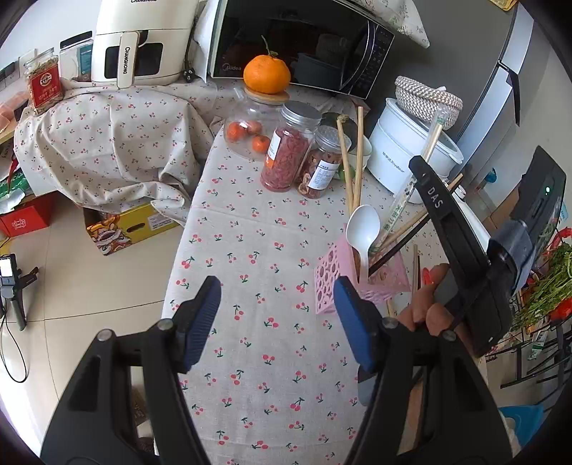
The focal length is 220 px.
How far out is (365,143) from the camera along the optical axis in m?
0.433

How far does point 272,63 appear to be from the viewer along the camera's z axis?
0.942ft

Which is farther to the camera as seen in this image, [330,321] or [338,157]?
[338,157]

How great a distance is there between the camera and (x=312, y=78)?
0.441 m

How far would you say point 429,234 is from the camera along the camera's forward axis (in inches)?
16.72

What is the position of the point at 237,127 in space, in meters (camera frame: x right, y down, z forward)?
(-0.071, -0.177, 0.371)

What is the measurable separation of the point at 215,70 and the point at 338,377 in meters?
0.537

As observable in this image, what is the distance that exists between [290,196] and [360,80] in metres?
0.412

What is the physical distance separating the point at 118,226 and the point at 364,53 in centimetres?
77.5

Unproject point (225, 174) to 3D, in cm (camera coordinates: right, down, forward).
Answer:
(-8.8, -8.6, 36.3)

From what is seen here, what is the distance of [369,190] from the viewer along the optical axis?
0.453 meters

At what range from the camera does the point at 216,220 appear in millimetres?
304

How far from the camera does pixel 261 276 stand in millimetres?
273

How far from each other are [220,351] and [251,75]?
392 millimetres

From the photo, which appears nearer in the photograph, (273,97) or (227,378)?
(227,378)

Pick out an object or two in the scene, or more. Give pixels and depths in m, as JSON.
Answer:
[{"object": "pink utensil holder", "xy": [327, 275], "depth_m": 0.255}]

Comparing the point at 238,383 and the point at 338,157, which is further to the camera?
the point at 338,157

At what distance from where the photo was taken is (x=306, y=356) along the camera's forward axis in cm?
22.2
